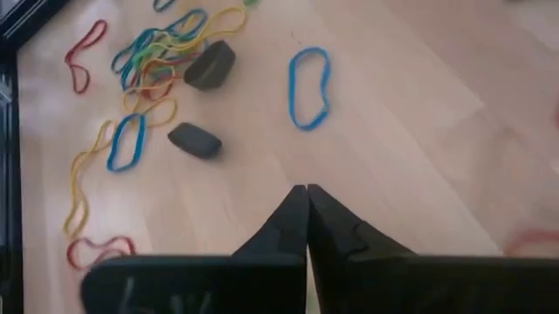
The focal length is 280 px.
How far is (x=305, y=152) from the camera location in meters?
0.22

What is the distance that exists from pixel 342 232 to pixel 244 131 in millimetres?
190

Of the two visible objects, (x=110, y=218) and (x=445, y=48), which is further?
(x=110, y=218)

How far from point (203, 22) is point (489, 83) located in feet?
0.89

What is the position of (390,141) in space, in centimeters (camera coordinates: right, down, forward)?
(7.8, -1.0, 19.7)

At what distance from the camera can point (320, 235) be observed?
0.270 ft

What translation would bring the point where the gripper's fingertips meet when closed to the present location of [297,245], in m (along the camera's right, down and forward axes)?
(-0.006, 0.002, -0.046)

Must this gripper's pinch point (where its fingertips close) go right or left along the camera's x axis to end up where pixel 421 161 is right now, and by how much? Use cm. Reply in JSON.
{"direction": "right", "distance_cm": 8.3}

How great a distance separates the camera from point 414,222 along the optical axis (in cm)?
17.8

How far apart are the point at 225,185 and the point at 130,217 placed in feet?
0.36

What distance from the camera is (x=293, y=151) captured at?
22.5 centimetres

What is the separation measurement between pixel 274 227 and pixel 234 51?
0.24m

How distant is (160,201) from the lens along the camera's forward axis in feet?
0.87

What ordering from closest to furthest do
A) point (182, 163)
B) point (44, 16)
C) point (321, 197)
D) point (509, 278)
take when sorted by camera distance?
point (509, 278), point (321, 197), point (182, 163), point (44, 16)

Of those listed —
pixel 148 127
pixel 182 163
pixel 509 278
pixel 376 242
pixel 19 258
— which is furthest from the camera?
pixel 19 258

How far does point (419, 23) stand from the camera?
0.21m

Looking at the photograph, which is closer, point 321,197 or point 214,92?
point 321,197

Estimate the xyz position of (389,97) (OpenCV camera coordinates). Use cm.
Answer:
(8.0, -4.3, 20.6)

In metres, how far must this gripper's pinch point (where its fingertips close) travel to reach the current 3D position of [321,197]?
0.02

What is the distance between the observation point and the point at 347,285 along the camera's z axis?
0.203ft

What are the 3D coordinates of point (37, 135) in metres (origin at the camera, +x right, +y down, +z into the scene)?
(-0.331, -0.028, 0.385)

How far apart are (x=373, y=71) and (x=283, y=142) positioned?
88mm

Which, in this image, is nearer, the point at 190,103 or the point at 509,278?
the point at 509,278

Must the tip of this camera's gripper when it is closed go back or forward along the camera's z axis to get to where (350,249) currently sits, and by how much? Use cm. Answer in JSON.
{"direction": "back", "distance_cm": 4.7}

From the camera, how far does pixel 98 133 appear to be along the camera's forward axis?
0.33 m

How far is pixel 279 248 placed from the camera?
6.2 centimetres

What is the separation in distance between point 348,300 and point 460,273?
0.03m
